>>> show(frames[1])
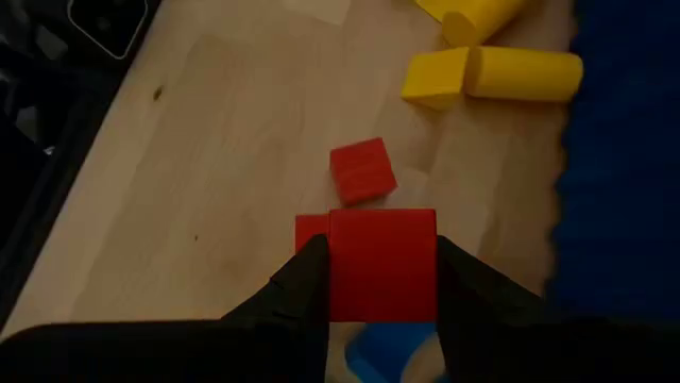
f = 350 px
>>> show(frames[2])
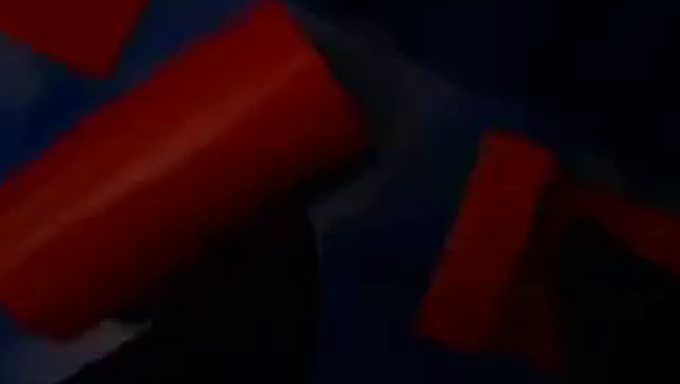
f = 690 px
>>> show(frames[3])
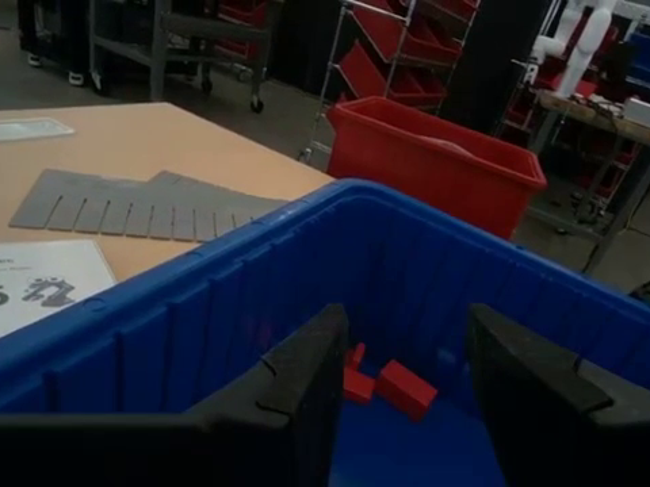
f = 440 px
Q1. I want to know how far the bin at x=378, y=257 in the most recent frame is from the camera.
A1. 45.4 centimetres

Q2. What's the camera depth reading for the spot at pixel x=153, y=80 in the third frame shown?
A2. 306.2 centimetres

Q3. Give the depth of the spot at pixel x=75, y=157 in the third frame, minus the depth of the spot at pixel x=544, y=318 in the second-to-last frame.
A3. 71.9 centimetres

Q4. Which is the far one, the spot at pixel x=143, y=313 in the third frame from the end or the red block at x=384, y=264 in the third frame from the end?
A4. The spot at pixel x=143, y=313 in the third frame from the end

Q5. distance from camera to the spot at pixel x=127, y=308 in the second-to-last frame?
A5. 12.5 centimetres

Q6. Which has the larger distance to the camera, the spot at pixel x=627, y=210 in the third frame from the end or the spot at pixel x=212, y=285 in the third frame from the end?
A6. The spot at pixel x=212, y=285 in the third frame from the end

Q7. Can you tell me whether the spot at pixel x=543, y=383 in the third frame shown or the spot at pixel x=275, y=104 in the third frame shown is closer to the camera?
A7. The spot at pixel x=543, y=383 in the third frame shown

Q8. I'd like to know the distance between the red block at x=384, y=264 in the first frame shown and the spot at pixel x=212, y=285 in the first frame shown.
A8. 14.5 centimetres

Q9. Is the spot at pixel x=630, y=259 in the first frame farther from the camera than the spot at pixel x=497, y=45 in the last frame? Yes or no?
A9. No

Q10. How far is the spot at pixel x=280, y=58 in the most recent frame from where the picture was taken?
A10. 511.8 centimetres

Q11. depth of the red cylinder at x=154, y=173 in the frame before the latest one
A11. 11.1 centimetres

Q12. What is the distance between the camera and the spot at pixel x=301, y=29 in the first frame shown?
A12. 22.8 centimetres

